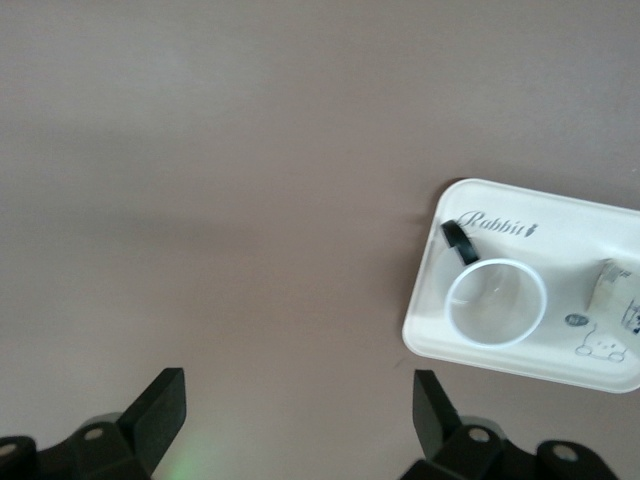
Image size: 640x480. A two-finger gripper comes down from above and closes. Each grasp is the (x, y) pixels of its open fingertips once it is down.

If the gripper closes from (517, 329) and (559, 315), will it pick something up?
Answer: No

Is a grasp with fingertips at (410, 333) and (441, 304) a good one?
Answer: No

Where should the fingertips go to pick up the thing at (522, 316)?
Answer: [[491, 271], [504, 233]]

